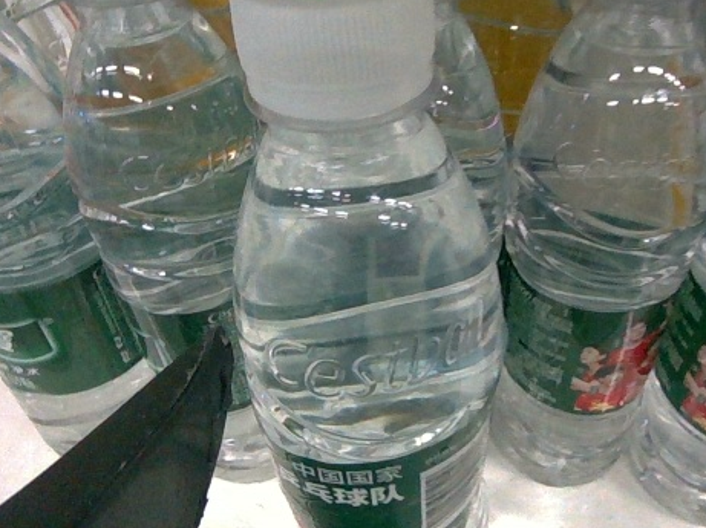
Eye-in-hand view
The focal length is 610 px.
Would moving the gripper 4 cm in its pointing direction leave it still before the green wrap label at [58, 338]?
yep
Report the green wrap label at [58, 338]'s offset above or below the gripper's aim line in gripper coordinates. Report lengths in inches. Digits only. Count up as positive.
-3.1
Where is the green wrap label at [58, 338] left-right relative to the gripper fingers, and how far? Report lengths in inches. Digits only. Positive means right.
-5.5
